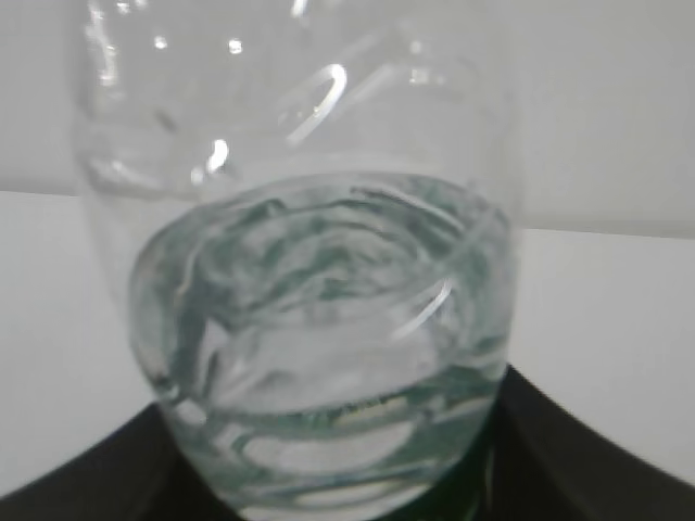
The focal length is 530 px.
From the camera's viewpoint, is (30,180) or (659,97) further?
(30,180)

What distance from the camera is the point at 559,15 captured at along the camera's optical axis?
0.353m

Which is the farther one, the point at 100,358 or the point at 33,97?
the point at 33,97

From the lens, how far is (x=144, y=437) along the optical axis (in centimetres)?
8.0

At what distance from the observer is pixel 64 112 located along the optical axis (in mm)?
493

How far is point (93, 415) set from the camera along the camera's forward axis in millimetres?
302

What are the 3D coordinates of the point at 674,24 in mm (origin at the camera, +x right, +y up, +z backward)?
(205, 137, -338)

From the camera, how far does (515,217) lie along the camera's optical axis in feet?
1.424

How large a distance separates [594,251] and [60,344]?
1.259ft

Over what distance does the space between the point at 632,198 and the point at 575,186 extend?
0.142 ft

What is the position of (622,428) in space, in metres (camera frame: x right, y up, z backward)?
(0.135, -0.093, -0.267)

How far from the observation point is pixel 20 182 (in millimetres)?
565

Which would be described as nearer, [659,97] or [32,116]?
[659,97]

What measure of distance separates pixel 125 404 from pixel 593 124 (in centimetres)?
36.2

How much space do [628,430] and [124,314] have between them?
314 mm

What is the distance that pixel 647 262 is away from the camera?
384 mm

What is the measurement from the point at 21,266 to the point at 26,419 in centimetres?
19.0

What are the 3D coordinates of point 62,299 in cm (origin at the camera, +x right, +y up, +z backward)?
(-21.6, -4.3, -40.3)

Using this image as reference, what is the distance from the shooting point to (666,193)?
0.405m

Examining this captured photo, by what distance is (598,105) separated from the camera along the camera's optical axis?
37.9 centimetres

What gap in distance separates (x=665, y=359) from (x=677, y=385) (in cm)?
1.9
